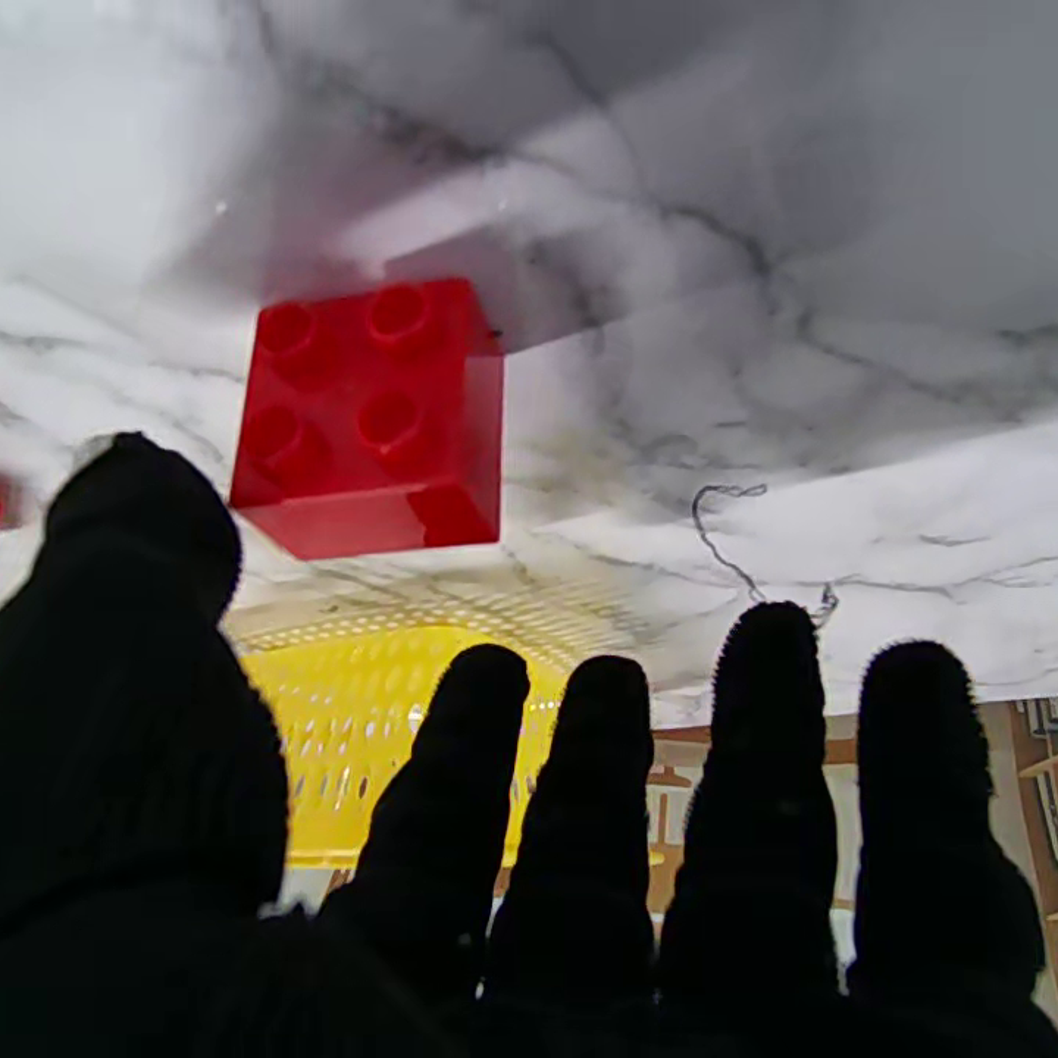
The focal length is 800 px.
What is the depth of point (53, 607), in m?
0.065
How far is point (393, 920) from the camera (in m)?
0.106
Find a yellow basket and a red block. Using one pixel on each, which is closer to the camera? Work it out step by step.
Yellow basket: at (346, 685), depth ≈ 23.3 cm
Red block: at (365, 475), depth ≈ 10.0 cm
Depths: 10.0 < 23.3
Answer: red block
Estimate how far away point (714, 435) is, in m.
0.148
